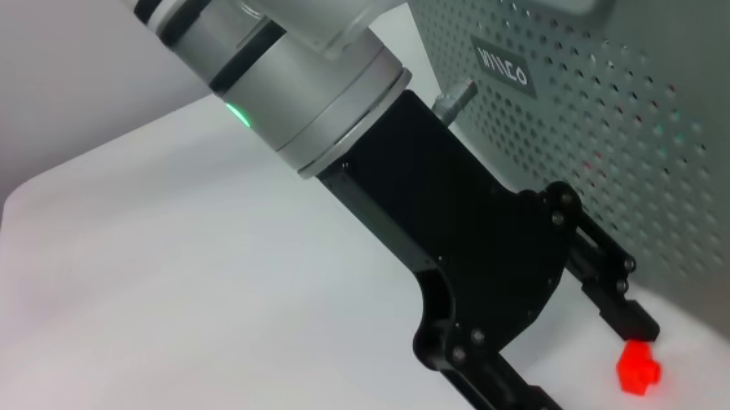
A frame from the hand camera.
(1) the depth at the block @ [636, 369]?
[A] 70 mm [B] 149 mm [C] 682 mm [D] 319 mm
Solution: [D]
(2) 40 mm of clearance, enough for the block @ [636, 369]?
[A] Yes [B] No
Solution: [A]
